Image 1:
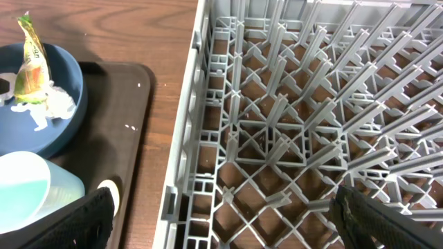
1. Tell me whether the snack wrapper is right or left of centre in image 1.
left
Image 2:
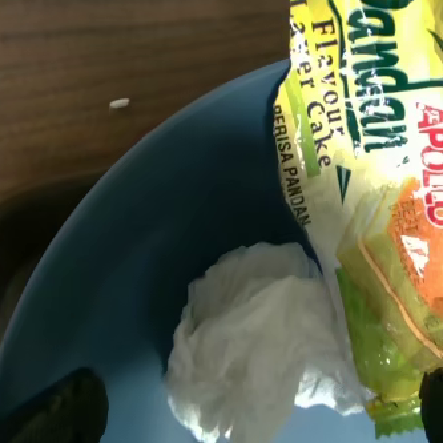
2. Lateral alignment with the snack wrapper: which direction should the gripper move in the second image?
right
